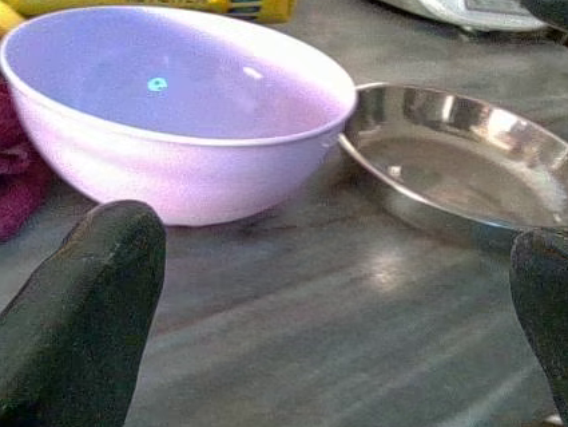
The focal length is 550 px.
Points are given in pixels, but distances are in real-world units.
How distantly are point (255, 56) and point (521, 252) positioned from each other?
0.713 ft

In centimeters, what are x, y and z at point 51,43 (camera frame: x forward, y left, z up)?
(23.8, 10.1, 7.4)

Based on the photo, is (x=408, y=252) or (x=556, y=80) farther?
(x=556, y=80)

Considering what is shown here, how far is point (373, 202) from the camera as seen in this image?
0.286m

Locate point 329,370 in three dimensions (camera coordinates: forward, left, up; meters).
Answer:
(0.191, -0.016, -0.055)

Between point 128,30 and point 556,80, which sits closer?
point 128,30

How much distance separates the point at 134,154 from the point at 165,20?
0.435ft

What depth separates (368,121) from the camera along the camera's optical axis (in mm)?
330

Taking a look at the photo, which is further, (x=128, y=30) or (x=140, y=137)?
(x=128, y=30)

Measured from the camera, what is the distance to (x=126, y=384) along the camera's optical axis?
0.279 feet

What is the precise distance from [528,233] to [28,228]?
0.190 meters

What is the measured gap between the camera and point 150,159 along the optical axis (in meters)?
0.179

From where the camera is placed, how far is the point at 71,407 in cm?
6.6

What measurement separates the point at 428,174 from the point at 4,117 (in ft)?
0.724

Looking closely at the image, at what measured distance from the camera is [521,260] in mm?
98

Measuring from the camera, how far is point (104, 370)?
0.075m

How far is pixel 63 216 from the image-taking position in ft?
0.752

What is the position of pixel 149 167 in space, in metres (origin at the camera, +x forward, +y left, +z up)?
(0.182, 0.045, 0.015)

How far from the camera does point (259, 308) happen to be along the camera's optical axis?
209 millimetres

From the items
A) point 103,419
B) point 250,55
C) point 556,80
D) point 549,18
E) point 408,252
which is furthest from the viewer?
point 556,80

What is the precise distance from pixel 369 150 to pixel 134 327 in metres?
0.250

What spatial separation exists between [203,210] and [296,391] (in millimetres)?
73

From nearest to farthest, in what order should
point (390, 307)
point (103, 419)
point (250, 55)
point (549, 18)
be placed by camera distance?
point (103, 419)
point (549, 18)
point (390, 307)
point (250, 55)
